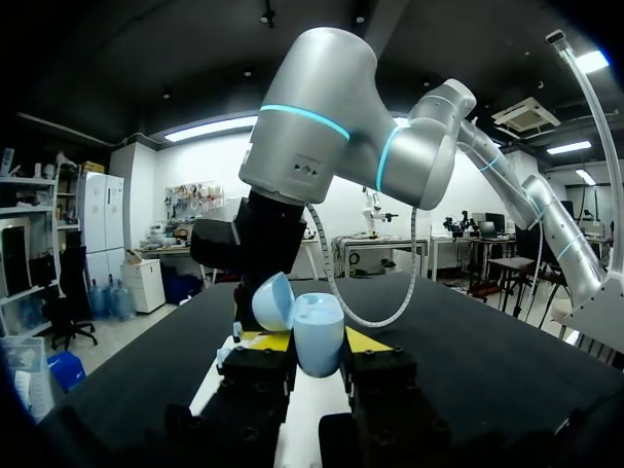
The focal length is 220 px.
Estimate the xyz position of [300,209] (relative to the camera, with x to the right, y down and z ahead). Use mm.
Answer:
(-12, -25, 221)

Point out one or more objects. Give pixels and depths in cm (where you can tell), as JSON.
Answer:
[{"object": "light blue earbud case", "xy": [318, 335]}, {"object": "white board", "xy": [299, 426], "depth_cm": 13.0}]

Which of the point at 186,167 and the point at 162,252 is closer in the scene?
the point at 162,252

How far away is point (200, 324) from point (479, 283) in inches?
129.89

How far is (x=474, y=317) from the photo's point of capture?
11.88 inches

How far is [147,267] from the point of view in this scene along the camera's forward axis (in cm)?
203.1

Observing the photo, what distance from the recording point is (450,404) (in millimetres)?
128

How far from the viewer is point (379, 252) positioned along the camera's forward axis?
122.92 inches

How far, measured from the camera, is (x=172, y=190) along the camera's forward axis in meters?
3.050

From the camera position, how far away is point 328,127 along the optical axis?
0.572 feet

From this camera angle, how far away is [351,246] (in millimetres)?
2326

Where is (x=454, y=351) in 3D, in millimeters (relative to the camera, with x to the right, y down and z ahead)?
(197, 160, 220)

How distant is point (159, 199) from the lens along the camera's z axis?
3.059 metres

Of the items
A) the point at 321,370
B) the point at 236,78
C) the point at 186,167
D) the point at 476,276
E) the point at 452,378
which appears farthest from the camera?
the point at 186,167

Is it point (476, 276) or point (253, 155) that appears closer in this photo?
point (253, 155)

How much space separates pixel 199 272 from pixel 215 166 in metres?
1.643

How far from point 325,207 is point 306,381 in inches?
115.68

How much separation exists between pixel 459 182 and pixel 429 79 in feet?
6.006
